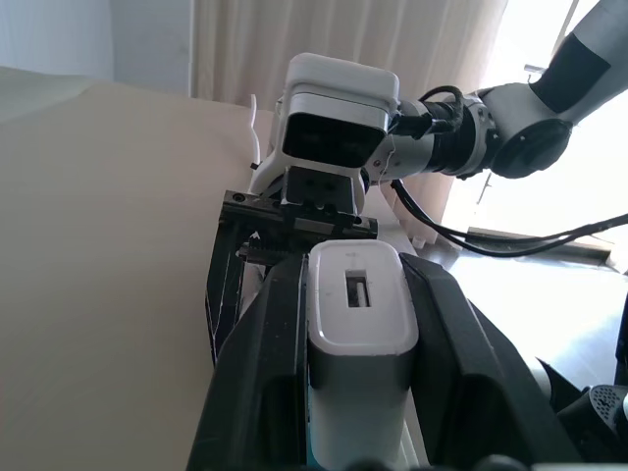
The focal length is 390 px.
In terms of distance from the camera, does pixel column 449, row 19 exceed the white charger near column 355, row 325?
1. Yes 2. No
1
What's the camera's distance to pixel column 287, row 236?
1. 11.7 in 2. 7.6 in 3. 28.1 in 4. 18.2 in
2
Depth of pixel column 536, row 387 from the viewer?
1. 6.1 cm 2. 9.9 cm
1
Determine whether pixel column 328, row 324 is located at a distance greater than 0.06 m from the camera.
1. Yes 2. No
1
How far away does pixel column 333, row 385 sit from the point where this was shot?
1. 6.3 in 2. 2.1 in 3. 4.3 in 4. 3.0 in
4
